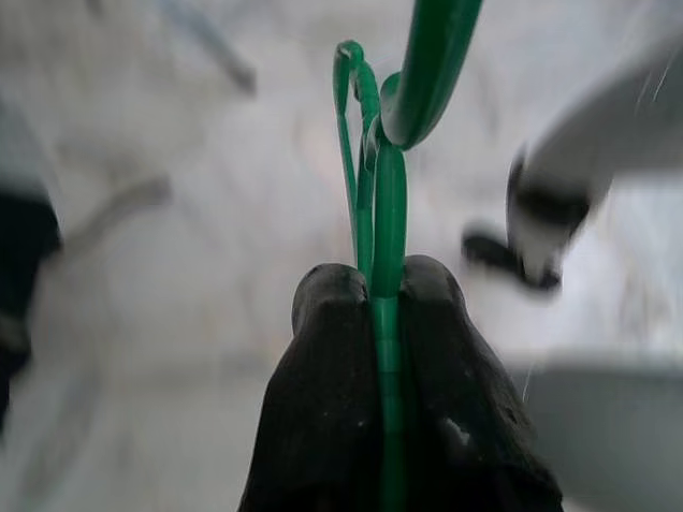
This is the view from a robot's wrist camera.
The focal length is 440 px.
Distance of the surface at (75,340) from the lens, in m? Round it. Use a full sentence.
The surface at (75,340) appears at a camera distance of 0.85m.

What is the distance between the camera and the surface at (467,247), in m? Round it. Use a full sentence.
The surface at (467,247) lies at roughly 0.79m from the camera.

In this image, is the surface at (120,384) over 0.5m away from the camera? Write 1 for yes and 0 for no.
1

From this vantage point, how far off is the surface at (209,331), in m? Round it. Use a full sentence.
The range from the camera to the surface at (209,331) is 0.83m.

Judging from the image, how far is the surface at (209,331) from the surface at (141,113), in m? Round it. Use a full sentence.
The surface at (209,331) and the surface at (141,113) are 0.48m apart.

